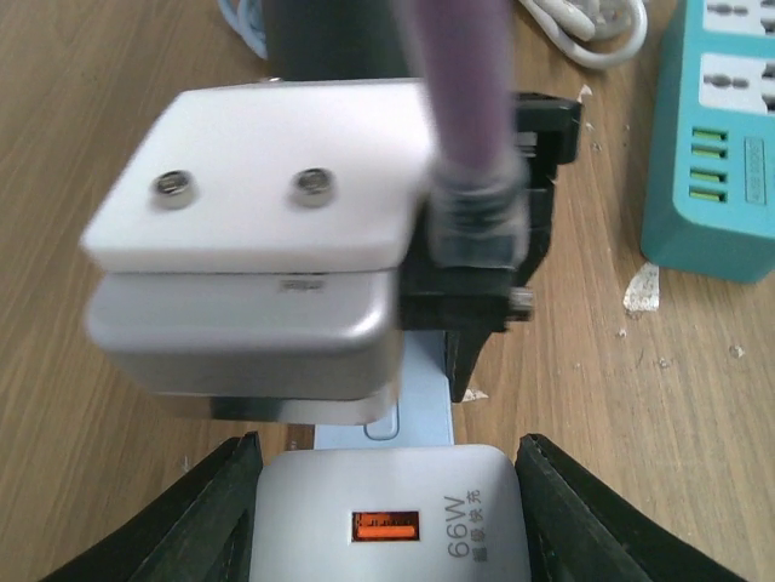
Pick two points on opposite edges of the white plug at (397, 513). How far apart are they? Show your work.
True span ≈ 4.8 cm
Opposite edges: (254, 513), (522, 513)
Span in pixels = 522 - 254 = 268 px
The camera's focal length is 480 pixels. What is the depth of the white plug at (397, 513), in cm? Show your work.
Distance from the camera = focal length · true span / span in pixels = 480 · 4.8 / 268 = 8.6 cm
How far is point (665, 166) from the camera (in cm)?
19.5
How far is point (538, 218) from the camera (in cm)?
11.5
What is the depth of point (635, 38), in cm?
22.7
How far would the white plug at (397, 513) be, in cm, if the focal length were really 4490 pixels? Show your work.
Distance from the camera = focal length · true span / span in pixels = 4490 · 4.8 / 268 = 80.4 cm
